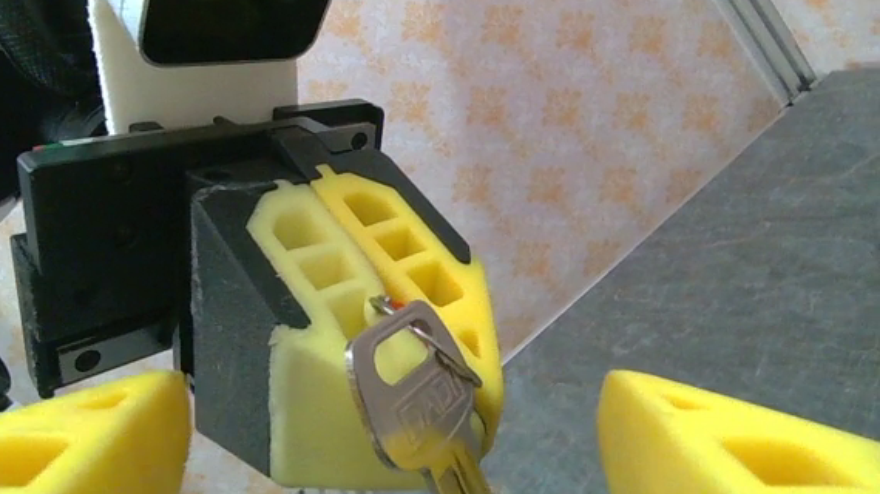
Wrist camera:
**Please say distance from gripper finger tip until the small silvery metal key.**
0.8 cm

